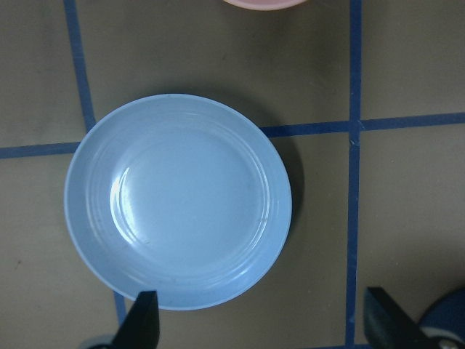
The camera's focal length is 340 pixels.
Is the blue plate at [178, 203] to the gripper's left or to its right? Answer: Left.
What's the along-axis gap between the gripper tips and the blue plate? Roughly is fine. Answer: 16 centimetres.
